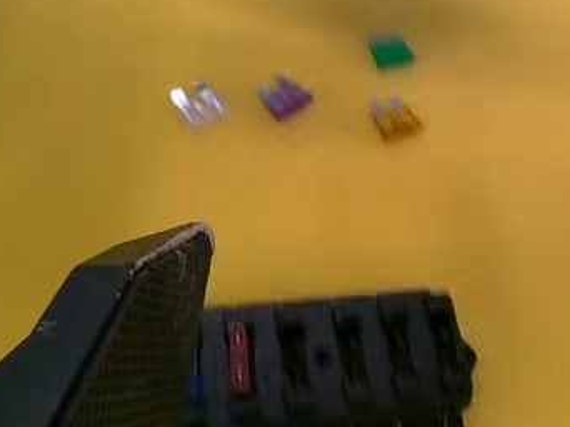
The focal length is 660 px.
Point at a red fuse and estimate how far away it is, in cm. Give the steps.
Pixel: (234, 331)
Edge pixels: (237, 322), (241, 397)
Apparent span = sqrt((241 - 237)^2 + (397 - 322)^2) = 75 px
True span: about 2.0 cm
Distance from the camera = focal length * true span / apparent span = 660 * 2.0 / 75 = 17.6 cm
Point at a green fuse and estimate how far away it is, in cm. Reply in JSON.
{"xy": [389, 50], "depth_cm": 28.5}
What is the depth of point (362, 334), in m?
0.192
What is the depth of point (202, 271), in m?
0.101
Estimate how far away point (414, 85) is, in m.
0.282
